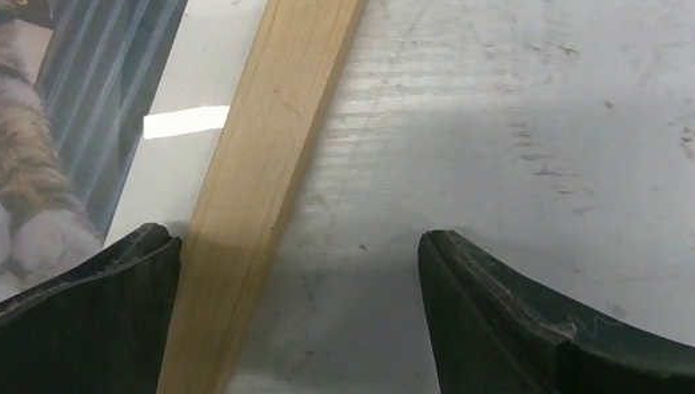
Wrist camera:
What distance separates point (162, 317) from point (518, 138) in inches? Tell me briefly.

3.8 inches

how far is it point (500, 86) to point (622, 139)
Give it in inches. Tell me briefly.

Approximately 1.3 inches.

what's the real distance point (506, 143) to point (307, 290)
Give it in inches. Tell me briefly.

About 2.6 inches.

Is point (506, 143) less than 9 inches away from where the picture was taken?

yep

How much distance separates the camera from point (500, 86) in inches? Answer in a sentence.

I'd say 5.9 inches.

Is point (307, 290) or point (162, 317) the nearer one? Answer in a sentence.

Point (162, 317) is closer.

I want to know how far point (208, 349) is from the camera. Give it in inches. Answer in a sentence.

The camera is 6.1 inches from point (208, 349).

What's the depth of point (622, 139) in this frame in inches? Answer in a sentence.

Its depth is about 5.8 inches.

